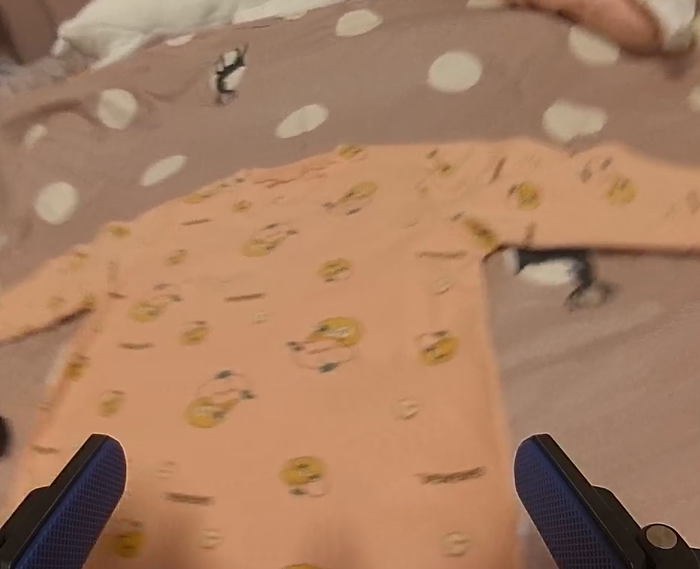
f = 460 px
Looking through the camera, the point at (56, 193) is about 598 millimetres away.
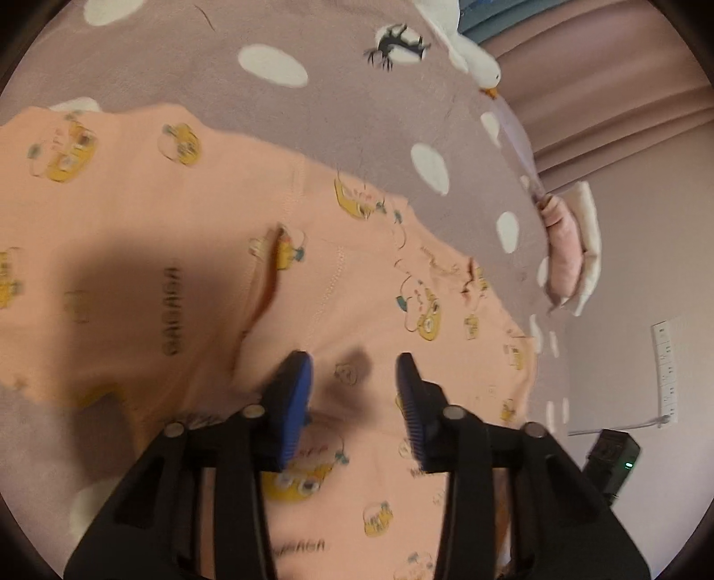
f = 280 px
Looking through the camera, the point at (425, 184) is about 256 millimetres away.
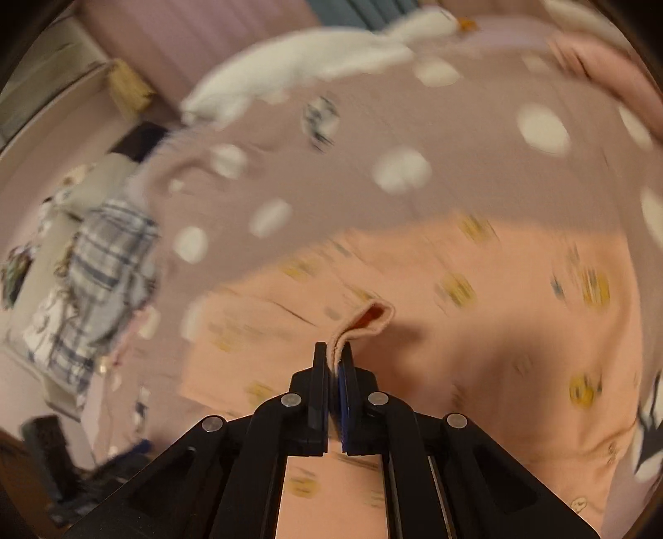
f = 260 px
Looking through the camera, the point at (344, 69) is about 377 millimetres away.
